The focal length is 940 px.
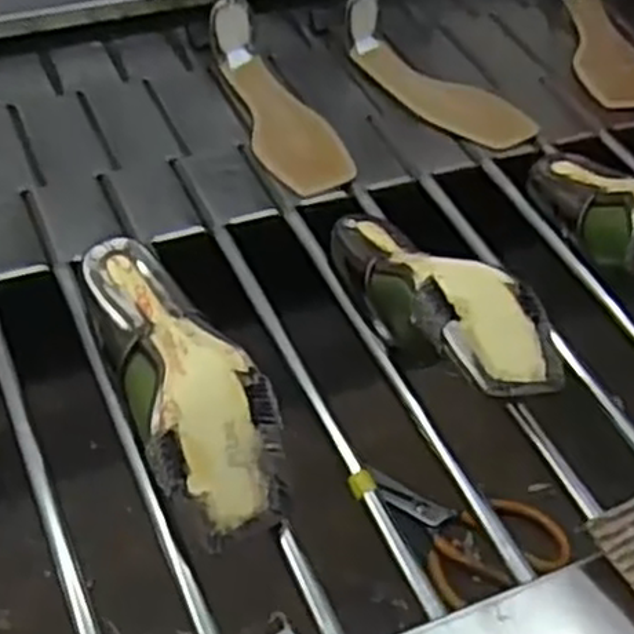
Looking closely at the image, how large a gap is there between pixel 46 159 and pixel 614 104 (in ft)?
1.733

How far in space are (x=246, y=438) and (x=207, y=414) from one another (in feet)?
0.093

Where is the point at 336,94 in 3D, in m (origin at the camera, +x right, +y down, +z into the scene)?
(0.019, -0.209, 0.918)

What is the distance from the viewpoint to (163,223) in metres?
0.775

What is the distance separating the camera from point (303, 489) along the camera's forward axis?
74.5cm

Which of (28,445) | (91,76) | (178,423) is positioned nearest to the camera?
(178,423)

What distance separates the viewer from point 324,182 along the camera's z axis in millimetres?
819

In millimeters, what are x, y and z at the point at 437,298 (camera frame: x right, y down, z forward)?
(78, -11, 611)

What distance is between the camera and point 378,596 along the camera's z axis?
2.435ft

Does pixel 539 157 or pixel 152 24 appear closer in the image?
pixel 539 157

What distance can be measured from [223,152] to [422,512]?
1.174 feet

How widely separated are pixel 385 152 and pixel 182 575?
1.478 ft

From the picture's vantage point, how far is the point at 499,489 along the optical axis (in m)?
0.825

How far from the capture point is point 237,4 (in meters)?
0.894

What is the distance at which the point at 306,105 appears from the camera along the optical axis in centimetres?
88.6

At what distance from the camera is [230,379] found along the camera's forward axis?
580 millimetres

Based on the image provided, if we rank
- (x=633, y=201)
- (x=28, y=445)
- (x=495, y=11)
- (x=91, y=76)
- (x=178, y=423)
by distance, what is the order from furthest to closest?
1. (x=495, y=11)
2. (x=91, y=76)
3. (x=633, y=201)
4. (x=28, y=445)
5. (x=178, y=423)

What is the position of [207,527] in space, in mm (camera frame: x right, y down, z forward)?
(-66, 126, 554)

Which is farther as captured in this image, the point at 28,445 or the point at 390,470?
the point at 390,470

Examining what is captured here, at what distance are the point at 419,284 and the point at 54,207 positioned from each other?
332 mm

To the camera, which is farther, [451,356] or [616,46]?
[616,46]

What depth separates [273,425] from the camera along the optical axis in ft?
1.911

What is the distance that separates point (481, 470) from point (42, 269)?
0.415 m
